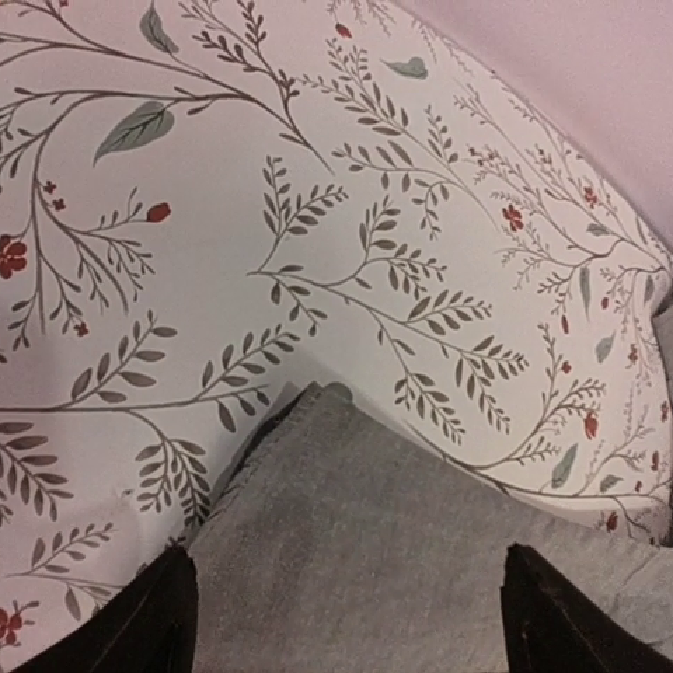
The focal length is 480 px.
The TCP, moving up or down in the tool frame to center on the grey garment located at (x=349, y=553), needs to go 5.8 cm down.
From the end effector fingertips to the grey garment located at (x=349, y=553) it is 7.6 cm.
